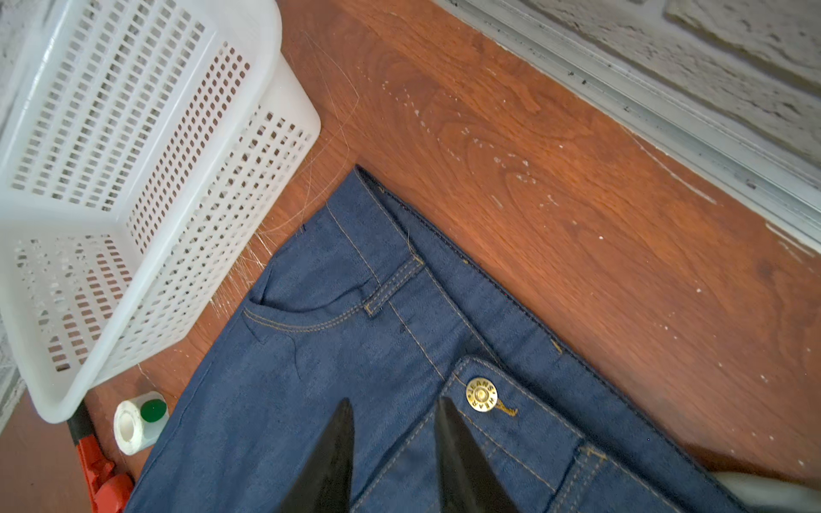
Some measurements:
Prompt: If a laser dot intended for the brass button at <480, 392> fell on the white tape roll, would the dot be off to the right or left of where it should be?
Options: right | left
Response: left

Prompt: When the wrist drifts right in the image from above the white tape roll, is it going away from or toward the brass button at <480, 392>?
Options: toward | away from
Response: toward

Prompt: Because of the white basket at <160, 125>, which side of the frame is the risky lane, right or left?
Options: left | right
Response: left

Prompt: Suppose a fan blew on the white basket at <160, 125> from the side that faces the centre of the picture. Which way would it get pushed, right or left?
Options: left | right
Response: left

